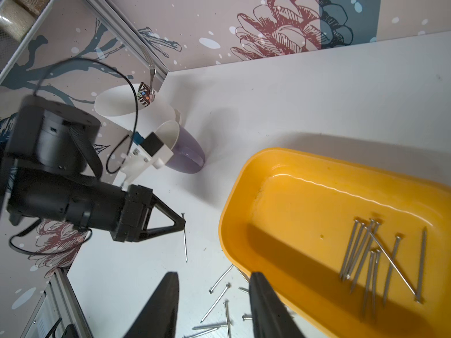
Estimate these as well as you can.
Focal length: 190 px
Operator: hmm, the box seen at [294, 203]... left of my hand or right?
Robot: right
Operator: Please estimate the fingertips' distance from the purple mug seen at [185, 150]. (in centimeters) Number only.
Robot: 27.3
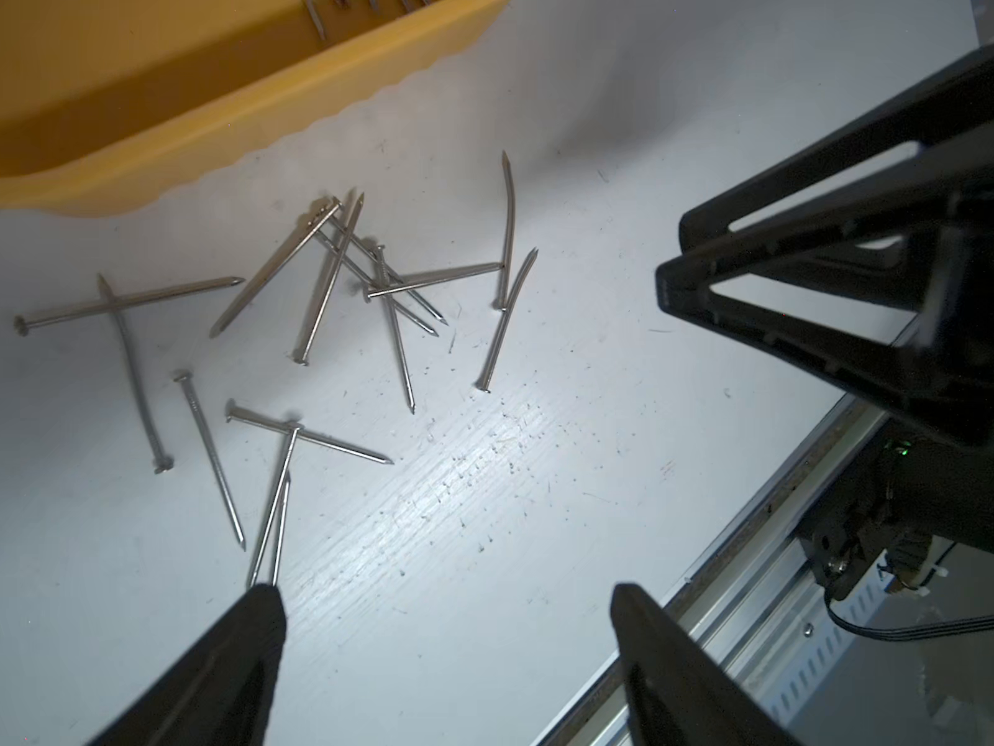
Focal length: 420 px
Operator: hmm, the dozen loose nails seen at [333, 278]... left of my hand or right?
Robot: left
